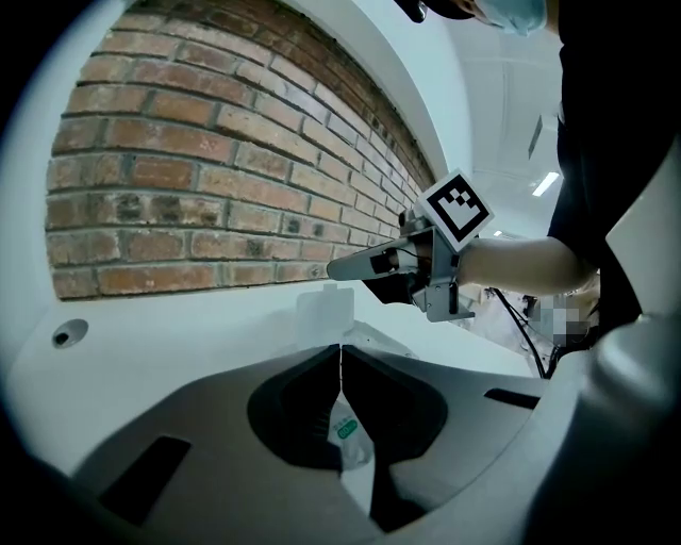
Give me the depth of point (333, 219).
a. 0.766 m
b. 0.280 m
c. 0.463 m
c.
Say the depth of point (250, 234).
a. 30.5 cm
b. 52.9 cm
a.
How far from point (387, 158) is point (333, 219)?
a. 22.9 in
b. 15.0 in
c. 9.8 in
b.
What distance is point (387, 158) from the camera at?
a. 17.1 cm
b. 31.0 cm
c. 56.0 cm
c.
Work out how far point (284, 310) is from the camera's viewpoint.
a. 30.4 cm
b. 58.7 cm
a.
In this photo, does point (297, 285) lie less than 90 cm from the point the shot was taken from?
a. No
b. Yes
b.
